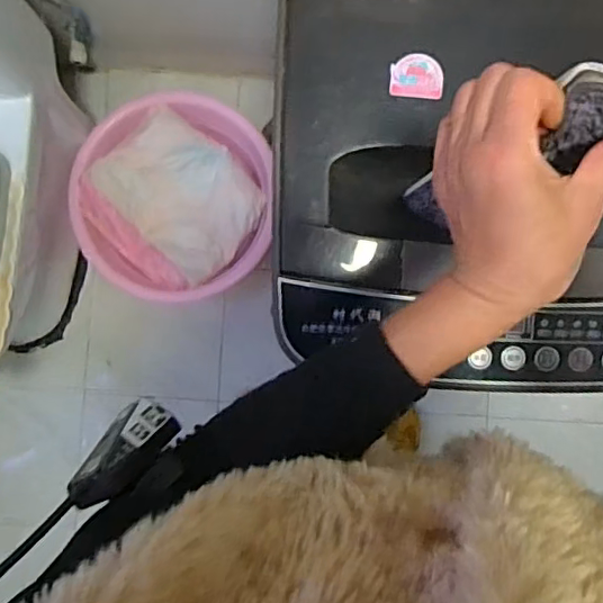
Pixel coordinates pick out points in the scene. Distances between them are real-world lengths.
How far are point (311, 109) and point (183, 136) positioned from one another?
792 mm

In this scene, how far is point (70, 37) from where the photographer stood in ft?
4.12

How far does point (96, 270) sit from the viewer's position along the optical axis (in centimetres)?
136.5

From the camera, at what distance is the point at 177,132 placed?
1316 mm

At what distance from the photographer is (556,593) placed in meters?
0.23

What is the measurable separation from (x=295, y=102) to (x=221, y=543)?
0.44m

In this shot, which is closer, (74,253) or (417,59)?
(417,59)

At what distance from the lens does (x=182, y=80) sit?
4.685 feet

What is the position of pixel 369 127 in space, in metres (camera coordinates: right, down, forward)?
(0.064, -0.163, 0.595)

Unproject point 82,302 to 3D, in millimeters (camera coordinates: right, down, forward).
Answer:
(-483, 1, 1398)

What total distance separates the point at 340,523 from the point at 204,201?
3.721ft

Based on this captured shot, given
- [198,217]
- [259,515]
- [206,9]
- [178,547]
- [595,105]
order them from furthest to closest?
[198,217] → [206,9] → [595,105] → [259,515] → [178,547]

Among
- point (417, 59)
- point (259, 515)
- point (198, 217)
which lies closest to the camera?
point (259, 515)

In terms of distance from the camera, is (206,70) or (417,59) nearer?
(417,59)

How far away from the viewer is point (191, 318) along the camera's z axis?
1.42 metres

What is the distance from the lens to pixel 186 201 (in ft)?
4.42

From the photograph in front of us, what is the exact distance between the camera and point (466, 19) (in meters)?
0.62

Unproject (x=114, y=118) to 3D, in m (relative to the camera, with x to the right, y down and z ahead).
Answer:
(-0.382, -0.373, 1.293)

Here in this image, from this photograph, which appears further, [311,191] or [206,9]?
[206,9]

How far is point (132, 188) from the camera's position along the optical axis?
1.32 meters

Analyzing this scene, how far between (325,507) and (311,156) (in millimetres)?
383

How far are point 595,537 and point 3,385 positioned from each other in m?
1.34

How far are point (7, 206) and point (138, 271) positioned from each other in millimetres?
382
